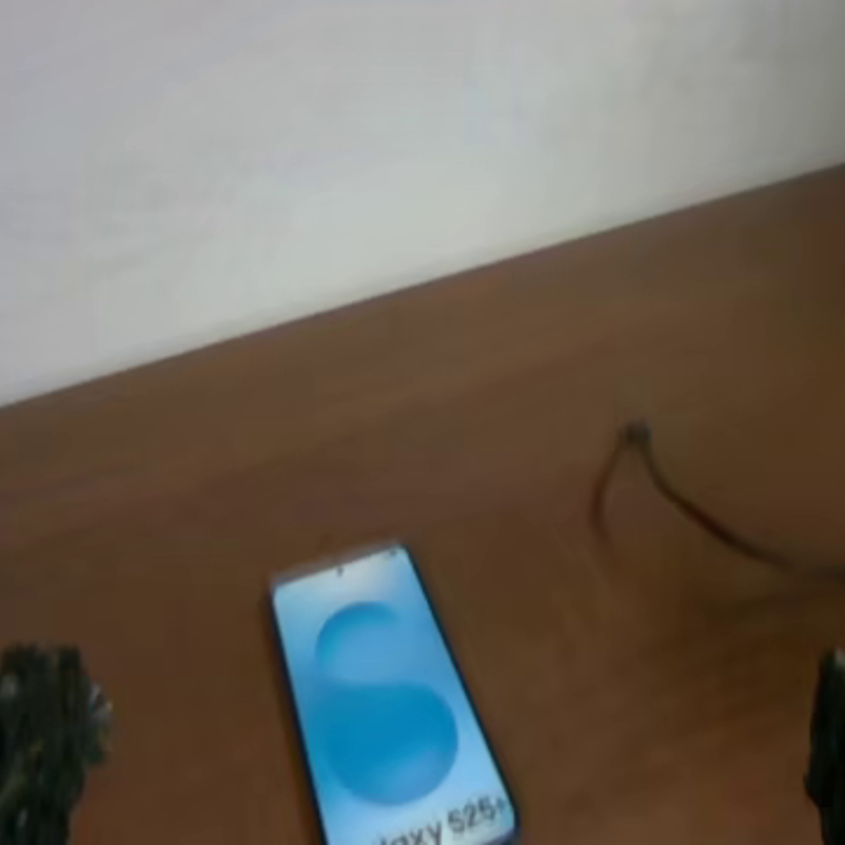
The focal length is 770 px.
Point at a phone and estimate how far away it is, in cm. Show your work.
Pixel: (404, 775)
Opposite edges: (301, 735), (463, 689)
Span in the image = sqrt((463 - 301)^2 + (735 - 689)^2) = 168 px
Real span ≈ 7.3 cm
Depth = focal length * real span / span in the image = 770 * 7.3 / 168 = 33.5 cm
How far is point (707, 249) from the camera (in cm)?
64.8
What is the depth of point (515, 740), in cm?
32.9
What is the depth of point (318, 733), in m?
0.328
